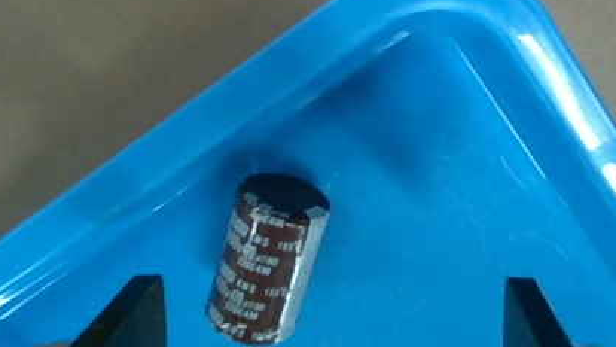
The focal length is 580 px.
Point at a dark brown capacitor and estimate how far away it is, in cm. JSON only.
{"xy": [265, 259], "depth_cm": 16.8}
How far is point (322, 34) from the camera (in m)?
0.150
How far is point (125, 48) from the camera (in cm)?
18.4
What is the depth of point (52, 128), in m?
0.191
